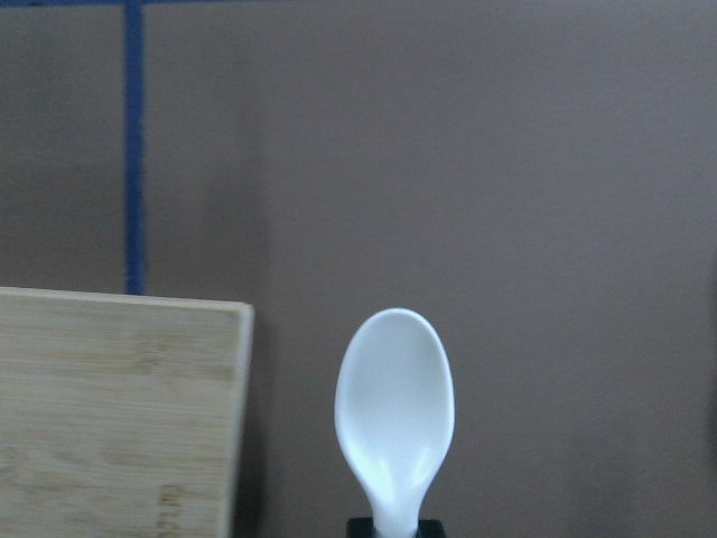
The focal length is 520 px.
Question: Depth reading at the point at <170, 54> (inches)?
Answer: Around 9.9 inches

Question: nearer the camera? the point at <379, 385> or the point at <194, 280>
Answer: The point at <379, 385>

Question: What's the distance from my viewpoint to the point at <67, 86> (inches)?
Answer: Around 9.9 inches

Question: Guess how far the point at <511, 471> is from the lens. Use inches.
Answer: Around 10.5 inches

